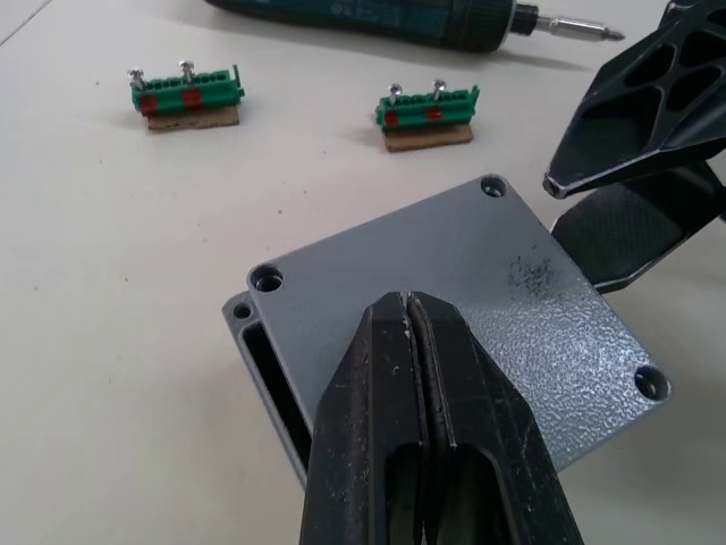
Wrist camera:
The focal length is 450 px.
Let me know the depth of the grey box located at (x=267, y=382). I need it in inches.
4.3 inches
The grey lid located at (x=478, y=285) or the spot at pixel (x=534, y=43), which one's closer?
the grey lid located at (x=478, y=285)
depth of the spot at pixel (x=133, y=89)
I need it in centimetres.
19.4 centimetres
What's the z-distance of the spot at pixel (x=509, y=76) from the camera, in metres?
0.247 metres
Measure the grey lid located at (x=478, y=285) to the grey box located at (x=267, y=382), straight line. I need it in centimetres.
5.7 centimetres
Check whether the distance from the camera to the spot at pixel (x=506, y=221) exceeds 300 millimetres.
no
